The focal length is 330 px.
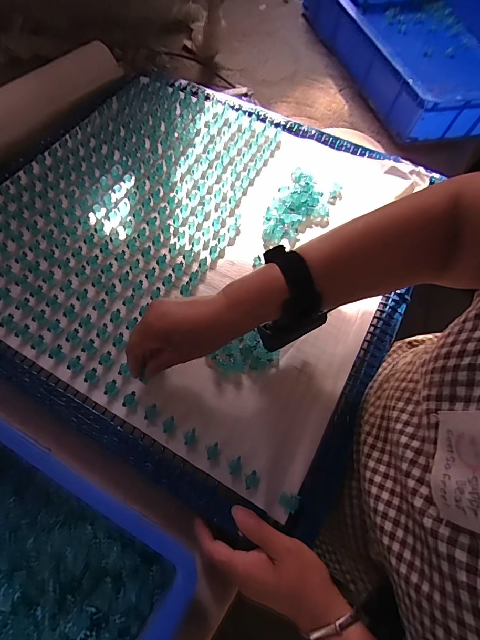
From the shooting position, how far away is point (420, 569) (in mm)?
204

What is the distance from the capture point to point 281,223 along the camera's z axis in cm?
50.2

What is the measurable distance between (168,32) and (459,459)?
114.9 cm

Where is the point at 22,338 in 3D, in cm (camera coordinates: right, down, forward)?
(-25.8, 2.5, 35.0)

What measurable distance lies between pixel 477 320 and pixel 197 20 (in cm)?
102.4

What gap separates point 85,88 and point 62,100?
0.05 m

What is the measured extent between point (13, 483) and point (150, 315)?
0.24m

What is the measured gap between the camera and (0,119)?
0.52 m

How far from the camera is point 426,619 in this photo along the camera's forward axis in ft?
0.63

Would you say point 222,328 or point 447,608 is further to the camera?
point 222,328

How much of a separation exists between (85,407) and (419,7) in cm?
138.1

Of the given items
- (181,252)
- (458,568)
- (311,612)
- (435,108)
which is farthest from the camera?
(435,108)

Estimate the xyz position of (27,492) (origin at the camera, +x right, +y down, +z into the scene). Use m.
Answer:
(-0.230, 0.187, 0.303)

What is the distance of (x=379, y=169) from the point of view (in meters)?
0.57

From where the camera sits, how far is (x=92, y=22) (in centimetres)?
89.1

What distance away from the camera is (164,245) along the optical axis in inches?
18.27

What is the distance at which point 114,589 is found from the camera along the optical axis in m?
0.26

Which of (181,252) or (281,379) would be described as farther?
(181,252)

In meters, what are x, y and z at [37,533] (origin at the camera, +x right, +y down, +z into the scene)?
(-0.207, 0.218, 0.285)

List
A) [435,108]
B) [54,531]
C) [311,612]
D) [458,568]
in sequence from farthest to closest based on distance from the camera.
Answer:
[435,108]
[54,531]
[311,612]
[458,568]

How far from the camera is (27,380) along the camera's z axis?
0.33m

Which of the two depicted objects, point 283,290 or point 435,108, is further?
point 435,108

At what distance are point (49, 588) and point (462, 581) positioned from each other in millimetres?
328
